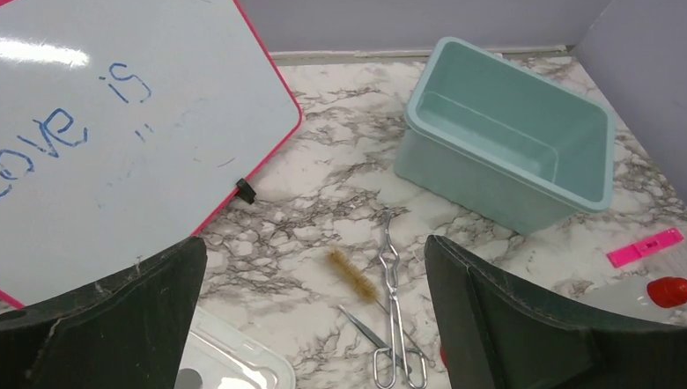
The distance from the camera to the point at (307, 76) is 703 millimetres.
The point at (203, 283) sits 484 millimetres from the camera.
Of the point at (476, 99) and the point at (118, 76), the lower depth value goes to the point at (118, 76).
The point at (473, 216) lies at roughly 619 millimetres from the camera.
